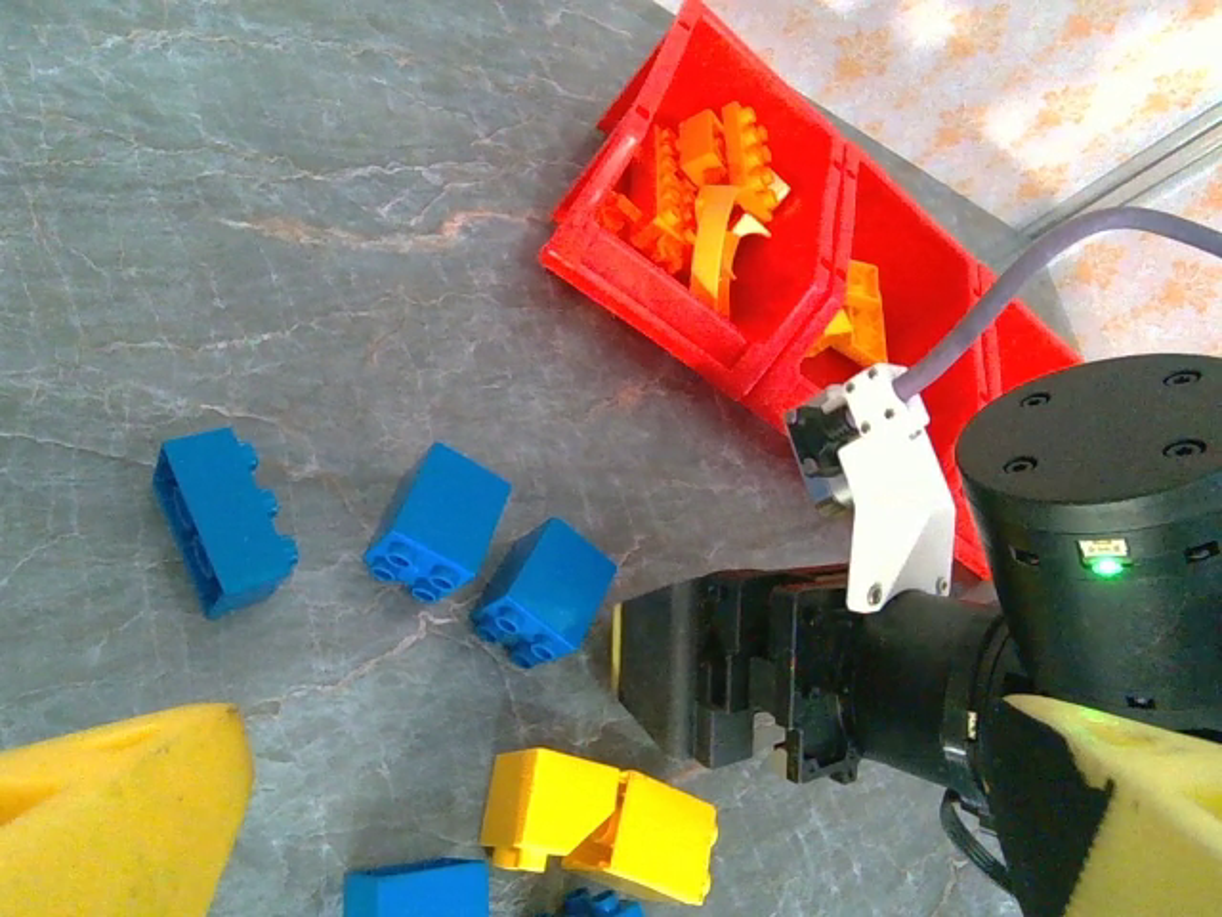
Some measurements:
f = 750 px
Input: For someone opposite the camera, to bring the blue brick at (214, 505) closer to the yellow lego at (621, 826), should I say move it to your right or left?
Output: left
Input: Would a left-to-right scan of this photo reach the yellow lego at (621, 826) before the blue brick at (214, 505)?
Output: no
